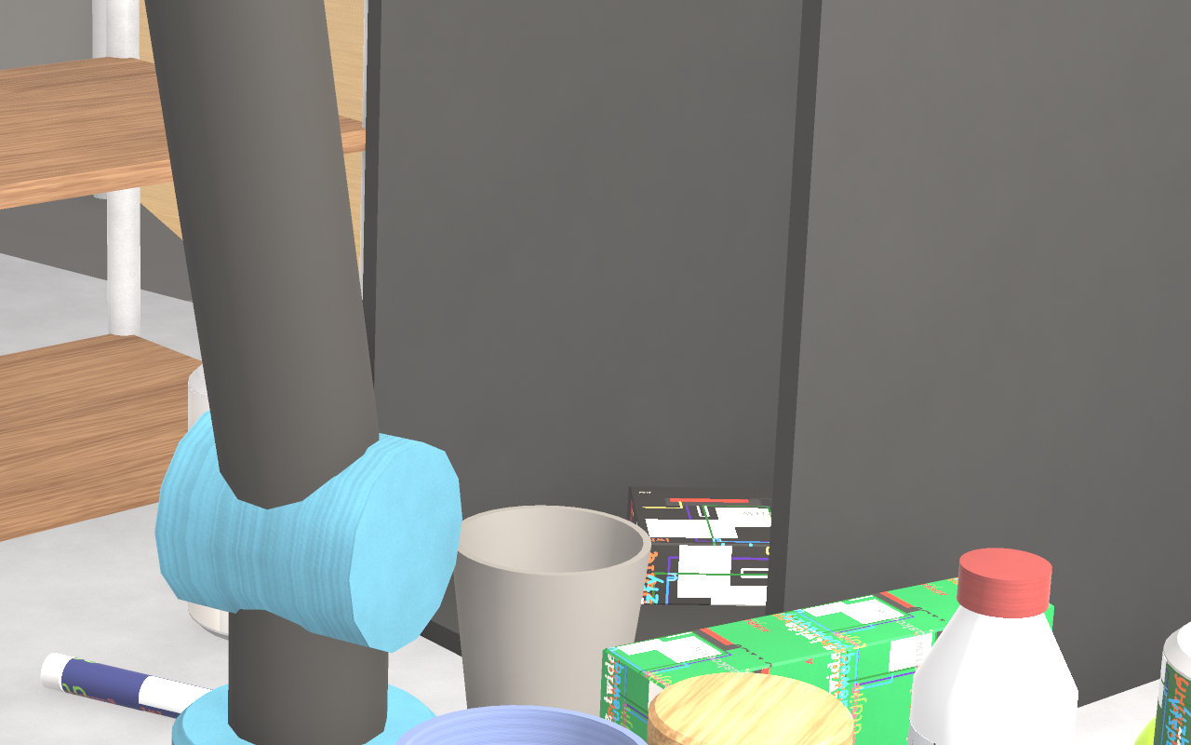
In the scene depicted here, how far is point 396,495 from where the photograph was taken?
1019mm

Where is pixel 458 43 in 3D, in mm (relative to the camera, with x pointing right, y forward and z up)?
(-57, 1227, 137)

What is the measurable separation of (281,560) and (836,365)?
21.0 centimetres

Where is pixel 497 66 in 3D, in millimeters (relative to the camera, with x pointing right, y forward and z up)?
(-41, 1243, 129)

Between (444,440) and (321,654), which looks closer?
(321,654)

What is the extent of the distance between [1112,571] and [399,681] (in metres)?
0.293

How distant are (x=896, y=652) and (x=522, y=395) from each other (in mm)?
314

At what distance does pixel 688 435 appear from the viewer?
4.508 feet

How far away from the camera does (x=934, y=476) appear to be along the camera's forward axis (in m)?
1.105

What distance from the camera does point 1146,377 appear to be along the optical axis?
3.859ft

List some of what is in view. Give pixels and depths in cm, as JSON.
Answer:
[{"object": "marker", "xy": [118, 685], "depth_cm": 115.7}]

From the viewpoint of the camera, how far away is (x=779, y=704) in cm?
93.2

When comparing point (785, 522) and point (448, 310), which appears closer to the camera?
point (785, 522)

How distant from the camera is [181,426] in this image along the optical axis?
1.470 m

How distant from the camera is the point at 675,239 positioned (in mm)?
1337

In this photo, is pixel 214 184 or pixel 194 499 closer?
pixel 214 184

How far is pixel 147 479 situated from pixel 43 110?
0.636 ft

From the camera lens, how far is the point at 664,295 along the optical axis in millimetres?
1342
